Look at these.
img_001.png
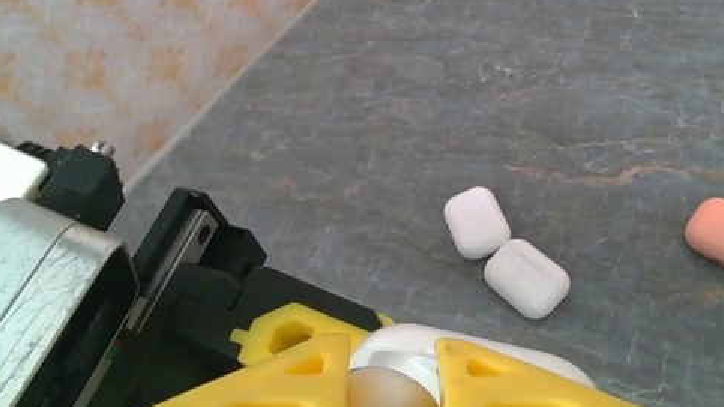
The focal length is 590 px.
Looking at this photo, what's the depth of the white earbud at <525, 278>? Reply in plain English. The white earbud at <525, 278> is at a depth of 42.6 centimetres.
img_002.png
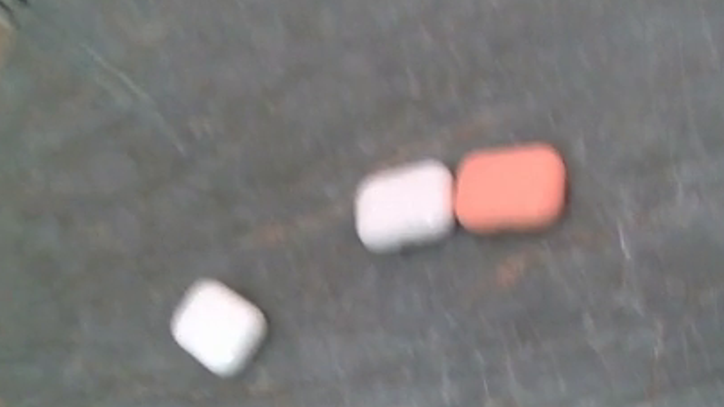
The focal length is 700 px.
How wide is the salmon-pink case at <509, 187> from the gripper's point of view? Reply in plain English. The span of the salmon-pink case at <509, 187> from edge to edge is 6.1 centimetres.
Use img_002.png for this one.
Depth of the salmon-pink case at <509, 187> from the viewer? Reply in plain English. From the lens, the salmon-pink case at <509, 187> is about 36.8 centimetres away.
